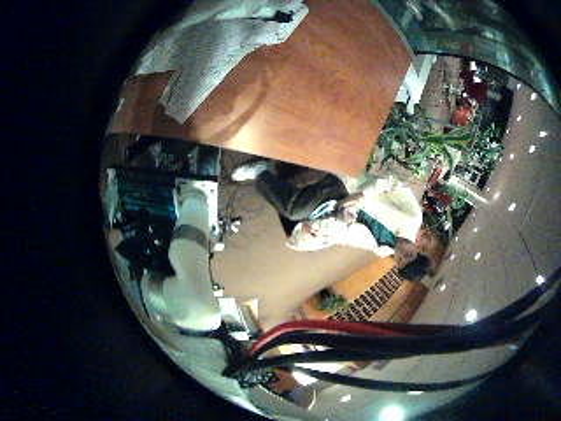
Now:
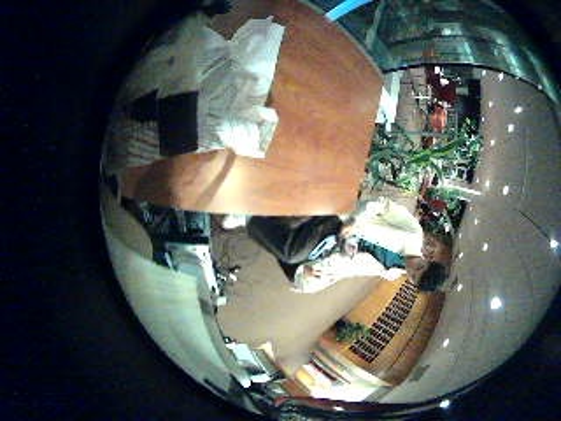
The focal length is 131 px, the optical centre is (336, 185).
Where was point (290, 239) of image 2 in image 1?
[294, 197]
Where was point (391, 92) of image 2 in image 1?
[420, 74]
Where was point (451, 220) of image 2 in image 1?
[452, 220]
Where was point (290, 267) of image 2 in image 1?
[289, 223]
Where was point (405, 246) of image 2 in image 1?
[402, 228]
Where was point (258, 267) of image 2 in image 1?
[259, 222]
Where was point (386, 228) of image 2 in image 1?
[387, 206]
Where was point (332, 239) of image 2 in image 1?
[333, 203]
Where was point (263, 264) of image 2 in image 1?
[265, 220]
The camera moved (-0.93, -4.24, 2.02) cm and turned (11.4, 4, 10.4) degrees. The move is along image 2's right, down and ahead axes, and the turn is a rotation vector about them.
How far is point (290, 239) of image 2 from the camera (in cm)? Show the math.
Same point in image 1: (294, 197)
Lens distortion: small
With the camera's turn undone = (294, 197) rotated by (-11.4, -4, -10.4) degrees = (287, 234)
Parallax in y = 234 − 239 = -5 px, too small to triangulate
Depth by eye ≈ 60.4 cm
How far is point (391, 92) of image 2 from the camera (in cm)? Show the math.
Same point in image 1: (420, 74)
Lens distortion: too large to triangulate
Depth by eye ≈ 100.0 cm
